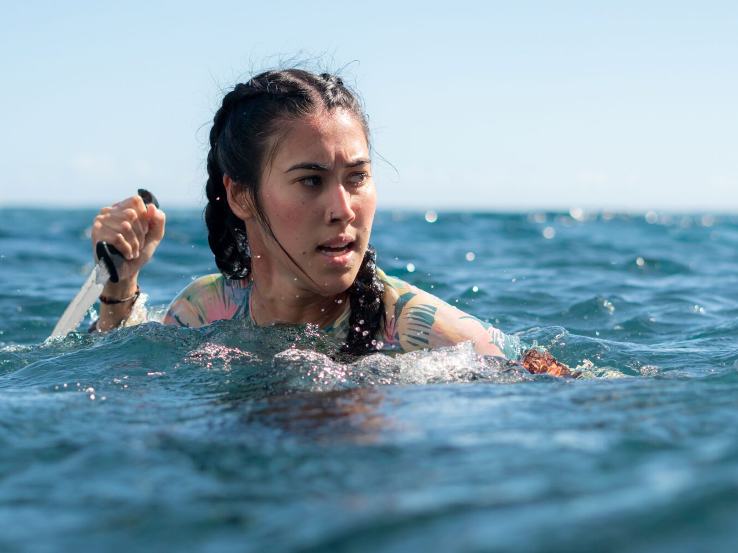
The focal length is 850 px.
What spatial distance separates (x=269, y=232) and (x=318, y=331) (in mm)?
536

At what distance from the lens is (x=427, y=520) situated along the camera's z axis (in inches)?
72.8

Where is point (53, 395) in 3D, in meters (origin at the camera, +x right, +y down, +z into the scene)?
(-1.21, 0.46, 3.25)

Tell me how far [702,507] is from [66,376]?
273cm

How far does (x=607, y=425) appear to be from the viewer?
251 cm

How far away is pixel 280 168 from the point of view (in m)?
3.66

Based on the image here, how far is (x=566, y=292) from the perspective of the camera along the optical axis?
7.74 meters

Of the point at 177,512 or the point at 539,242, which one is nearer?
the point at 177,512

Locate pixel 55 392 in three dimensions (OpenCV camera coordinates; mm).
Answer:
(-1244, 460, 3346)

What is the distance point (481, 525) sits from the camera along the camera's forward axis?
182cm

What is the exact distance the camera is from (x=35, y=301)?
7418 mm

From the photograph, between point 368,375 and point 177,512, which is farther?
point 368,375

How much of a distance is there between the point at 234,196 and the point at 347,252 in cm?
70

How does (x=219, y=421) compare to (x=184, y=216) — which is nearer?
(x=219, y=421)

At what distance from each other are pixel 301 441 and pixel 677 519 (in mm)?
1086

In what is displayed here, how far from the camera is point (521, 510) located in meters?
1.88

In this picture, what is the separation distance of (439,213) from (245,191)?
33002mm

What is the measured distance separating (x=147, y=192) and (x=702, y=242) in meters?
12.0

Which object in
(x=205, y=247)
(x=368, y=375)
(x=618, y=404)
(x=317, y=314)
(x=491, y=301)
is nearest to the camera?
(x=618, y=404)

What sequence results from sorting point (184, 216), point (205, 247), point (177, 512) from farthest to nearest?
point (184, 216)
point (205, 247)
point (177, 512)

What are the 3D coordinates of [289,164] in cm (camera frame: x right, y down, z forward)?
(-34, -48, 363)

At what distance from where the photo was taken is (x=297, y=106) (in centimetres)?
370

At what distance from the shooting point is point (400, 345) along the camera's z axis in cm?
381
